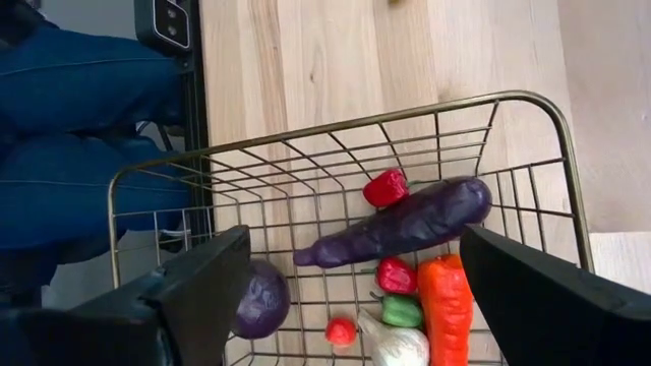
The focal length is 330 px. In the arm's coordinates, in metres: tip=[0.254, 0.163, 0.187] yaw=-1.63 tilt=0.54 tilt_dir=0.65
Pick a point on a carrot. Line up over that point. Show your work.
Carrot: pixel (444, 288)
Going straight down, the gripper lands at: (413, 217)
Gap right in the image ~ 0.022 m
Gap up in the image ~ -0.055 m
Image right, in the arm's axes = (cos(yaw), sin(yaw)) = (cos(-1.63), sin(-1.63)) = (-0.059, -0.998)
Image up, in the arm's axes = (-sin(yaw), cos(yaw)) = (0.998, -0.059)
Move = gap right * image right + gap up * image up = 0.022 * (-0.059, -0.998) + (-0.055) * (0.998, -0.059) = (-0.056, -0.019) m
Goal = tip + move = (0.254, 0.163) + (-0.056, -0.019) = (0.198, 0.144) m
Length of the move = sqrt((-0.056)**2 + (-0.019)**2) = 0.059 m
Already lined up (within 0.02 m)? 0.059 >= 0.02, so no
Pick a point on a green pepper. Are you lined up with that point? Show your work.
Green pepper: pixel (401, 306)
Going straight down, the gripper lands at: (413, 217)
Gap right in the image ~ -0.012 m
Gap up in the image ~ -0.076 m
Image right, in the arm's axes = (cos(yaw), sin(yaw)) = (cos(-1.63), sin(-1.63)) = (-0.059, -0.998)
Image up, in the arm's axes = (-sin(yaw), cos(yaw)) = (0.998, -0.059)
Move = gap right * image right + gap up * image up = -0.012 * (-0.059, -0.998) + (-0.076) * (0.998, -0.059) = (-0.075, 0.016) m
Goal = tip + move = (0.254, 0.163) + (-0.075, 0.016) = (0.179, 0.179) m
Length of the move = sqrt((-0.075)**2 + 0.016**2) = 0.077 m
Lined up (within 0.02 m)? 0.077 >= 0.02, so no
